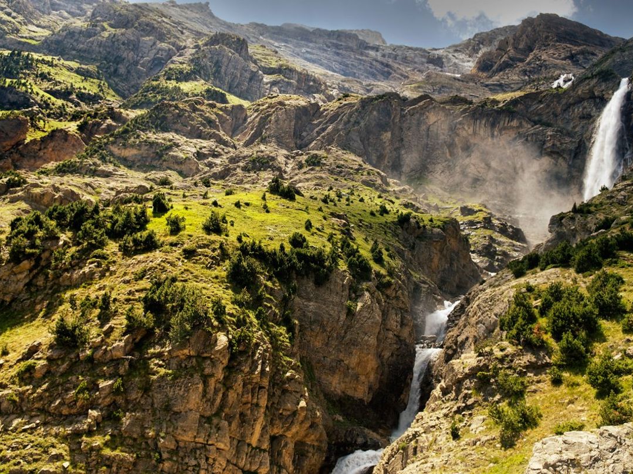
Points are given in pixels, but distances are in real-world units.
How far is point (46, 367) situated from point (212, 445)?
1622 cm

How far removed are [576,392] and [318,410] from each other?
26990 millimetres

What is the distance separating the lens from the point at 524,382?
112ft

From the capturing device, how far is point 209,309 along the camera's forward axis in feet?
138

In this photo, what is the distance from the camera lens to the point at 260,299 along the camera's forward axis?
1964 inches

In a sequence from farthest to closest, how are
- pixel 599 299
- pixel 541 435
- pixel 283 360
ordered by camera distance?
pixel 283 360 → pixel 599 299 → pixel 541 435

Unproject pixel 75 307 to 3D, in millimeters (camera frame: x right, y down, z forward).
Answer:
(-24579, 7265, 40145)

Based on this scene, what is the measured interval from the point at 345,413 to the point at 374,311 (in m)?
15.4

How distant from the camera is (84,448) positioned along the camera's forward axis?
3122 centimetres

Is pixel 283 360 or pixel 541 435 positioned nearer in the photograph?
pixel 541 435

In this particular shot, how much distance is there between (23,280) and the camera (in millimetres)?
42577

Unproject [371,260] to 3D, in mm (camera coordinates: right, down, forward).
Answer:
(10196, 4415, 75588)

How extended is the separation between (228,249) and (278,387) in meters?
19.6

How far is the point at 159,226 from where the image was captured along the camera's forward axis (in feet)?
184

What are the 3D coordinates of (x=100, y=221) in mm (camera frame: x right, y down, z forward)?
(-29042, -2018, 52826)

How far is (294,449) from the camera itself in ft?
146

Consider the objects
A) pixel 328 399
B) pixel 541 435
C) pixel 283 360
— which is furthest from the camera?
pixel 328 399

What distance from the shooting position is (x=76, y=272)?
44790 mm

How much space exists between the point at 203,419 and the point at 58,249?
2683cm

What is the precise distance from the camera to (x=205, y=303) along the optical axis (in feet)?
140

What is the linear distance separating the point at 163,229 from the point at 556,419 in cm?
4786

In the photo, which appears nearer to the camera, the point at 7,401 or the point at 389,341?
the point at 7,401

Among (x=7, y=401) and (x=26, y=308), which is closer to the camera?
(x=7, y=401)
